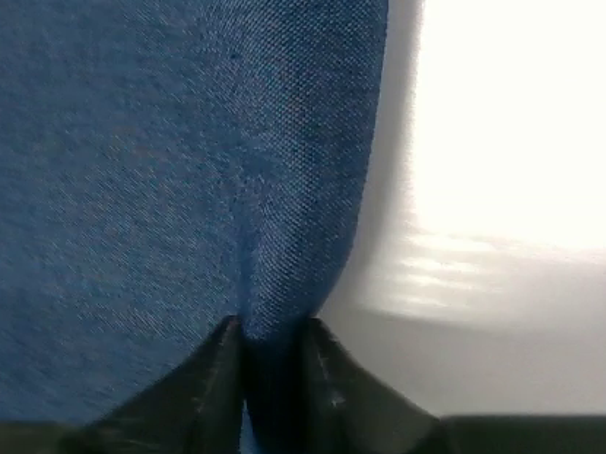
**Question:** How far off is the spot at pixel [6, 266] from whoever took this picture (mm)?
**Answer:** 184 millimetres

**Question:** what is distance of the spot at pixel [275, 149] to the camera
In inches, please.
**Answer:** 5.0 inches

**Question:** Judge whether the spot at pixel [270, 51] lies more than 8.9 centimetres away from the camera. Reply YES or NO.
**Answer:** YES

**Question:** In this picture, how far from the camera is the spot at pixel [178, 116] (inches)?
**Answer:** 5.5 inches

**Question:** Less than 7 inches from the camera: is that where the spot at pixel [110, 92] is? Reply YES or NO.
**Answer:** YES

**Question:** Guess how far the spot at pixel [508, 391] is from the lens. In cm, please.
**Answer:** 13.1 centimetres

